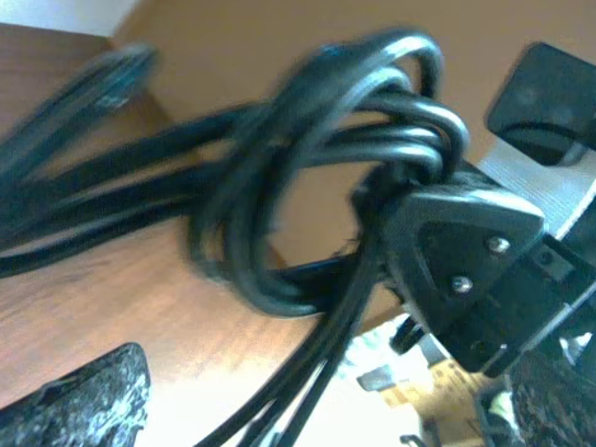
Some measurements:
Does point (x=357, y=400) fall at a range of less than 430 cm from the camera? yes
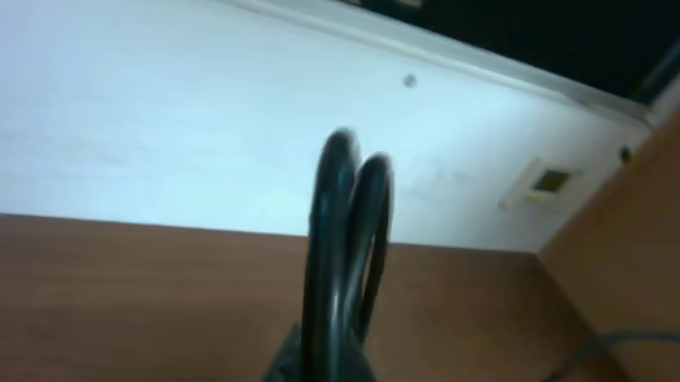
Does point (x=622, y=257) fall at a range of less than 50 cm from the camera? no
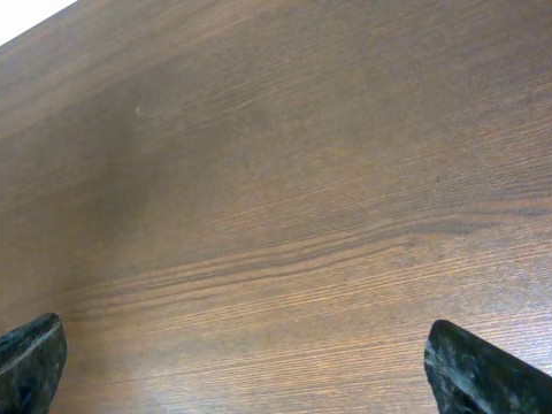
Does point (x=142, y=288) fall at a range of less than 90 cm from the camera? yes
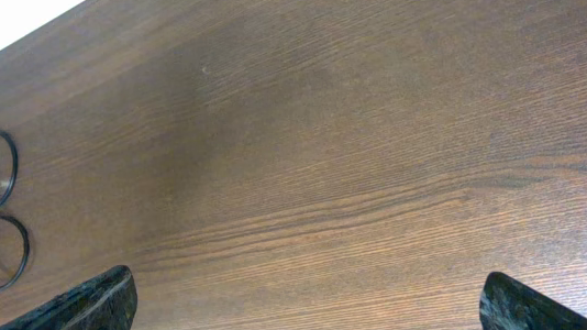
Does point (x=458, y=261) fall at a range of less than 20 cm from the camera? no
